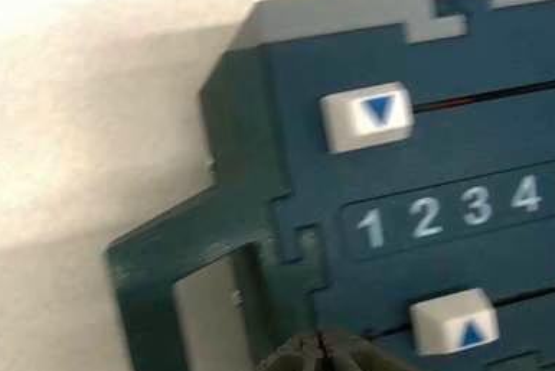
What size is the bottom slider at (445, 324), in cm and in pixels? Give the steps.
True size ≈ 2.1 cm
Edge pixels: (413, 332), (496, 314)
Apparent size = sqrt((496 - 413)^2 + (332 - 314)^2) = 85 px
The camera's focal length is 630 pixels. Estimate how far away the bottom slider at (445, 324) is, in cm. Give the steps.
Distance from the camera = focal length * true size / apparent size = 630 * 2.1 / 85 = 15.6 cm
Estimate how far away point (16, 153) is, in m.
0.224
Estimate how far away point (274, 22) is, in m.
0.151
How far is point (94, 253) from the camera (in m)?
0.232
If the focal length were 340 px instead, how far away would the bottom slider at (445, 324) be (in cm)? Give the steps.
Distance from the camera = focal length * true size / apparent size = 340 * 2.1 / 85 = 8.4 cm
